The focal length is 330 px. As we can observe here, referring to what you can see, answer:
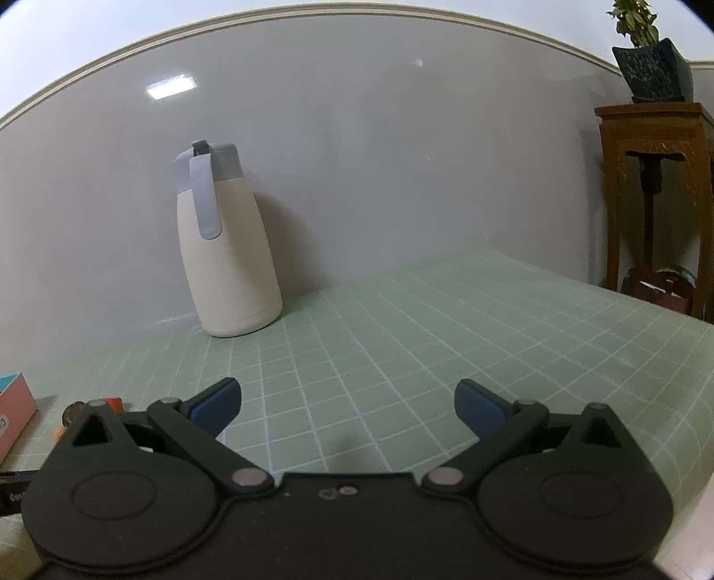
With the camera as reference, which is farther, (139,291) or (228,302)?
(139,291)

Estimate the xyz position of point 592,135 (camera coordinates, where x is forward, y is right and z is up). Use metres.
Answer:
(0.655, 0.685, 0.471)

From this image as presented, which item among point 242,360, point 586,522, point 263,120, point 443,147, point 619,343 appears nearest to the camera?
point 586,522

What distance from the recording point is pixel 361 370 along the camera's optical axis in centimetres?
30.8

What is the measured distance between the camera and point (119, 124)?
41.6 cm

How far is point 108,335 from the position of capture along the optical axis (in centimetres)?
50.6

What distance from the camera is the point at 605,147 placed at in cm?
55.0

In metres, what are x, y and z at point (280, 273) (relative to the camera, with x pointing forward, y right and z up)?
(0.558, -0.116, 0.050)

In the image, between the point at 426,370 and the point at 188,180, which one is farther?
the point at 188,180

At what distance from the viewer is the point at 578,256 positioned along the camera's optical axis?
732 mm

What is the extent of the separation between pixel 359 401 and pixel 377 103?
0.510 metres

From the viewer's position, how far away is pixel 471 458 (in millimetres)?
61

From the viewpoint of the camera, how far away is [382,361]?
31.5 centimetres

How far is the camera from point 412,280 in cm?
53.3

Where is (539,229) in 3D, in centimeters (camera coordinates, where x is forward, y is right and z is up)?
(67.5, 44.7, 17.2)

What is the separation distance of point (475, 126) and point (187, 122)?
0.544 m

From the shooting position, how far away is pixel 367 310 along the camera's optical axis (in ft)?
1.467

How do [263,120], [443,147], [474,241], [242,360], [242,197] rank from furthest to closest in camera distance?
1. [474,241]
2. [443,147]
3. [263,120]
4. [242,197]
5. [242,360]

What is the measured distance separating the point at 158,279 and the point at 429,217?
506mm

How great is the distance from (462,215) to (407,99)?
0.252 meters

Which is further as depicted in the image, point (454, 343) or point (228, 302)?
point (228, 302)

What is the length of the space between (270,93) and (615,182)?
0.783 m

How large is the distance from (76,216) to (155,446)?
0.603 meters
